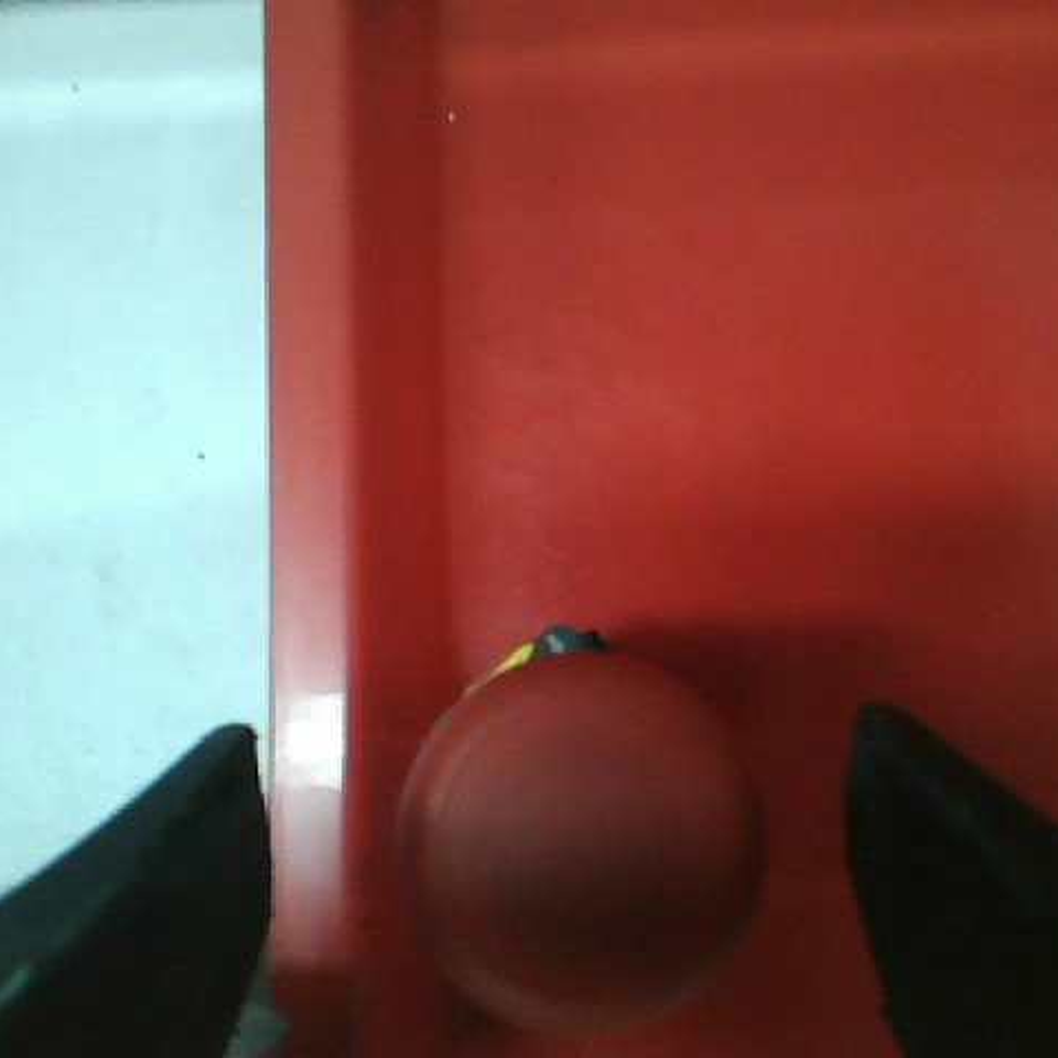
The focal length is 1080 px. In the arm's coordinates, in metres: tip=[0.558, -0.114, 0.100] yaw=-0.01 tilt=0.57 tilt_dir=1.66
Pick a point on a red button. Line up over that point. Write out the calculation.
Red button: pixel (580, 849)
Spot straight below the gripper: (578, 801)
Offset right in the picture ≈ 0.000 m
Offset up in the picture ≈ -0.004 m
Picture right, in the arm's axes = (cos(yaw), sin(yaw)) = (cos(-0.01), sin(-0.01)) = (1.000, -0.010)
Picture up, in the arm's axes = (-sin(yaw), cos(yaw)) = (0.010, 1.000)
Move = offset right · picture right + offset up · picture up = 0.000 · (1.000, -0.010) + (-0.004) · (0.010, 1.000) = (0.000, -0.004) m
Goal = tip + move = (0.558, -0.114) + (0.000, -0.004) = (0.558, -0.118) m
Distance to move = √(0.000² + (-0.004)²) = 0.004 m
Lined up before the move (within 0.02 m)? 0.004 < 0.02, so yes
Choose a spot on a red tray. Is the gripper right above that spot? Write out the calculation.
Red tray: pixel (845, 397)
Spot straight below the gripper: (578, 801)
Offset right in the picture ≈ 0.043 m
Offset up in the picture ≈ 0.063 m
Picture right, in the arm's axes = (cos(yaw), sin(yaw)) = (cos(-0.01), sin(-0.01)) = (1.000, -0.010)
Picture up, in the arm's axes = (-sin(yaw), cos(yaw)) = (0.010, 1.000)
Move = offset right · picture right + offset up · picture up = 0.043 · (1.000, -0.010) + 0.063 · (0.010, 1.000) = (0.044, 0.063) m
Goal = tip + move = (0.558, -0.114) + (0.044, 0.063) = (0.602, -0.051) m
Distance to move = √(0.044² + 0.063²) = 0.077 m
Lined up (within 0.02 m)? 0.077 ≥ 0.02, so no
